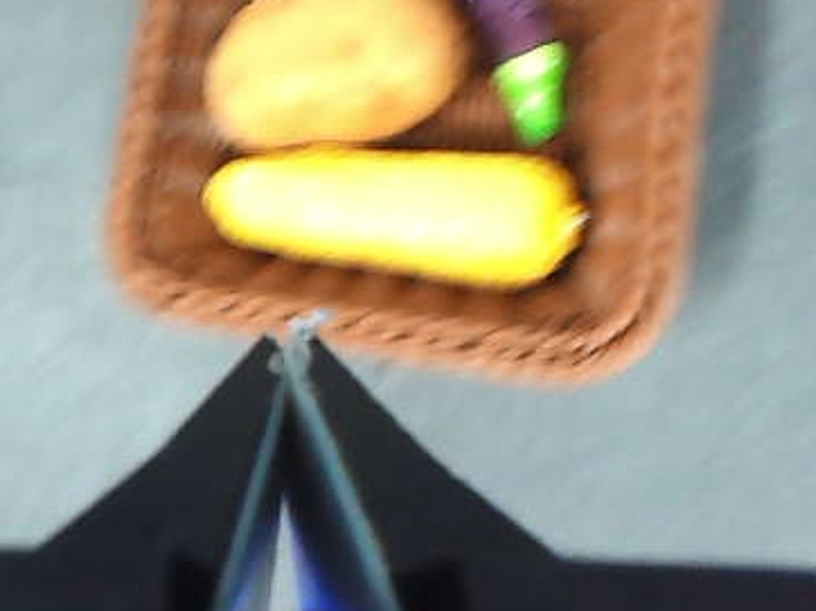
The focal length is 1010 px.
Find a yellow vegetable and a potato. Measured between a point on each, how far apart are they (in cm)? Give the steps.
Yellow vegetable: at (472, 219), depth ~ 33.7 cm
Potato: at (332, 57), depth ~ 34.3 cm
Offset in the image plane ~ 7.2 cm
Depth offset = 34.3 - 33.7 = 0.6 cm
Straight-line distance = sqrt(offset in the image plane**2 + depth offset**2) = sqrt(7.2**2 + 0.6**2) = 7.2 cm
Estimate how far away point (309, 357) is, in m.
0.121
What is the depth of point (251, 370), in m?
0.117
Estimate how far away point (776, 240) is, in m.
0.355
